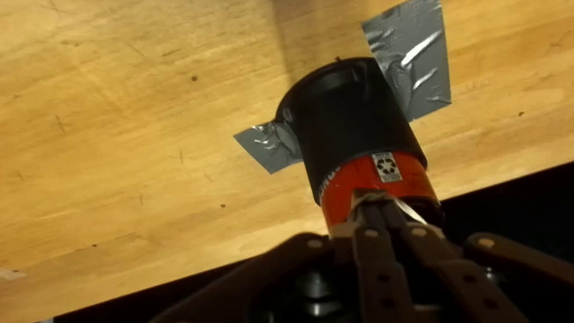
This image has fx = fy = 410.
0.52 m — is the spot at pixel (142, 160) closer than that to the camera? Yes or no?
Yes.
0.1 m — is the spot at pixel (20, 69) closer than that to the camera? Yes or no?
No.
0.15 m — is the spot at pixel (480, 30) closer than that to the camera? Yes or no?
No.
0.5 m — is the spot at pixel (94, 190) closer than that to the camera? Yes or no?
Yes.
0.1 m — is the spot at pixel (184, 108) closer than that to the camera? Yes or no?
No.
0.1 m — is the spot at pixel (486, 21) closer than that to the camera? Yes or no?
No.
